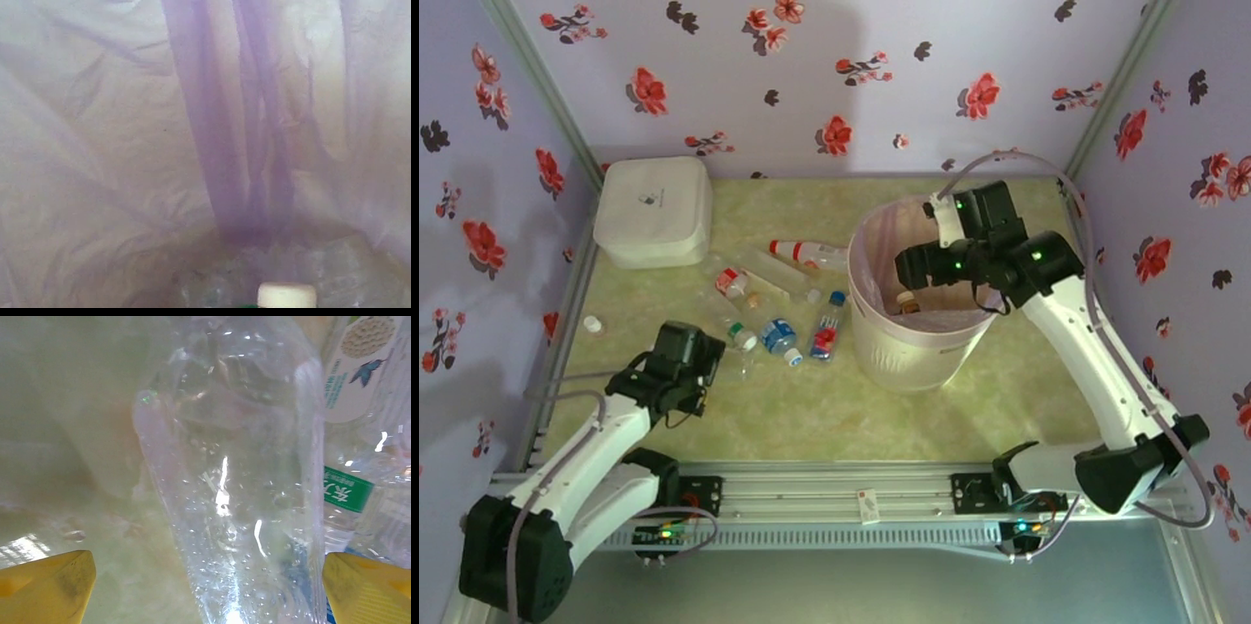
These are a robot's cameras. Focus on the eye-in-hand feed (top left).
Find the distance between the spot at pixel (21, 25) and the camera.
Roughly 13.2 centimeters from the viewpoint.
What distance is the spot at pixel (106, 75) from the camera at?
Depth: 15.9 centimeters.
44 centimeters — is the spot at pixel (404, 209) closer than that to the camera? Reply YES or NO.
YES
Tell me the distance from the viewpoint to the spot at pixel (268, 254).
I'd say 36.7 centimeters.
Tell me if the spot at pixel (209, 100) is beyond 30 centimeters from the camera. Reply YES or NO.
NO
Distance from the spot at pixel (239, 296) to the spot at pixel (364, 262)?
About 10.2 centimeters apart.
